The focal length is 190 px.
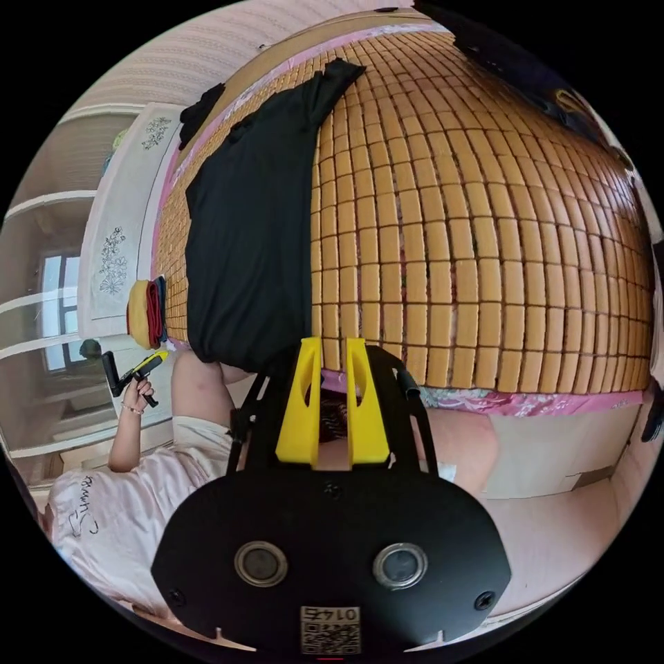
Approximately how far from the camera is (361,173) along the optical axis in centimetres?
16.7

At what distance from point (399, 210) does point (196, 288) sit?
1.412 ft

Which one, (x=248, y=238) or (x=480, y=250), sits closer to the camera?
(x=480, y=250)

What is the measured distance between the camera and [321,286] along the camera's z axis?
0.697 feet

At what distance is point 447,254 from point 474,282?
0.033 metres

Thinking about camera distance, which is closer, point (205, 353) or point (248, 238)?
point (248, 238)

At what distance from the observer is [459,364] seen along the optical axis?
0.492 feet

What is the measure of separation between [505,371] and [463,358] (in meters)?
0.043

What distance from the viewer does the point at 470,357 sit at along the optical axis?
0.473 ft

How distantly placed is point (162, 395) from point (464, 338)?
152.6cm

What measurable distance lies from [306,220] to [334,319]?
0.402 feet

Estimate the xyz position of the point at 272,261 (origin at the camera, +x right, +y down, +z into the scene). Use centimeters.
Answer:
(-7.9, -10.0, 23.5)

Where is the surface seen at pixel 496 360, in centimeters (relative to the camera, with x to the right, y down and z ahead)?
(14.2, 1.8, 13.1)

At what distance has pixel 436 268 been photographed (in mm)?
150

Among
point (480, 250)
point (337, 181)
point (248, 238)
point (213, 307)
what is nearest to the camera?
point (480, 250)

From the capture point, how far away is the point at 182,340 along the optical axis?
1.628 ft

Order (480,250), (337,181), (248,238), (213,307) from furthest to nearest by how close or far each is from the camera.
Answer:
(213,307)
(248,238)
(337,181)
(480,250)

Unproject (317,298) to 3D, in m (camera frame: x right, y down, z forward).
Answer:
(-0.017, -0.045, 0.216)

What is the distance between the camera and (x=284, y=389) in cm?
8.1

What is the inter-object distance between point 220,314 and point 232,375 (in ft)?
1.078

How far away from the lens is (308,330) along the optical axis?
22.8 cm

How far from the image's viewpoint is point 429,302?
158 mm

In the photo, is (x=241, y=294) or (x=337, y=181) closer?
(x=337, y=181)
